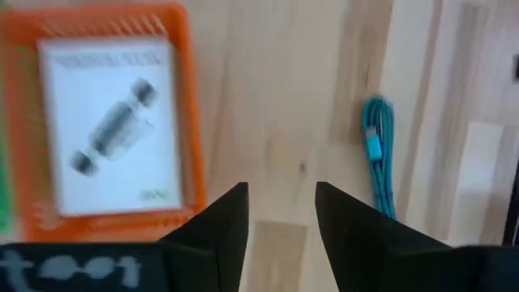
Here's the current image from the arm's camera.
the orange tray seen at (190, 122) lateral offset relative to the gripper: 6.3 cm to the left
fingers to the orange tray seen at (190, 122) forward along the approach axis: 9.4 cm
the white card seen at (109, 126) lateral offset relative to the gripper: 11.7 cm to the left
